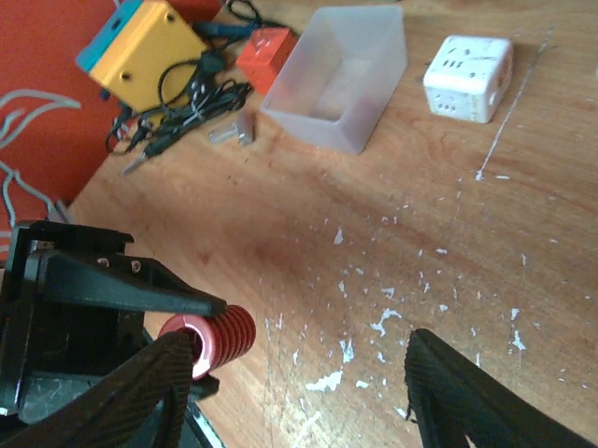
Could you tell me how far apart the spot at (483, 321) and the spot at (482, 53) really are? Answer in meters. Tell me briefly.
The spot at (483, 321) and the spot at (482, 53) sit about 0.226 meters from each other.
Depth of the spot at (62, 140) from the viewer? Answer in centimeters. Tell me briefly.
The spot at (62, 140) lies at roughly 64.0 centimeters from the camera.
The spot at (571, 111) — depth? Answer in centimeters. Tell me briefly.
The camera is separated from the spot at (571, 111) by 31.4 centimeters.
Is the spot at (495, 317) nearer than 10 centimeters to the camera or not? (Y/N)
N
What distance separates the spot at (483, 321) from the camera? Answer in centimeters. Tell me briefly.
From the lens, the spot at (483, 321) is about 28.5 centimeters away.
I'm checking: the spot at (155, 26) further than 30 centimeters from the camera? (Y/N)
Y
